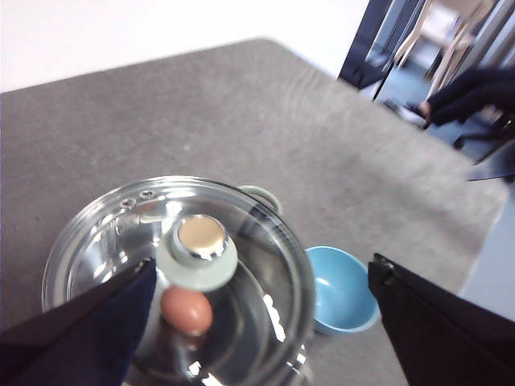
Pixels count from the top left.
If y coordinates were measured upward from the bottom edge of the photo, which of the knob at (x=199, y=248) or the egg at (x=187, y=312) would have the smaller y?
the egg
Measuring the gap starting at the knob at (x=199, y=248) and ending at the gripper, which direction would the ruler point, from the camera's view, right or left?
right
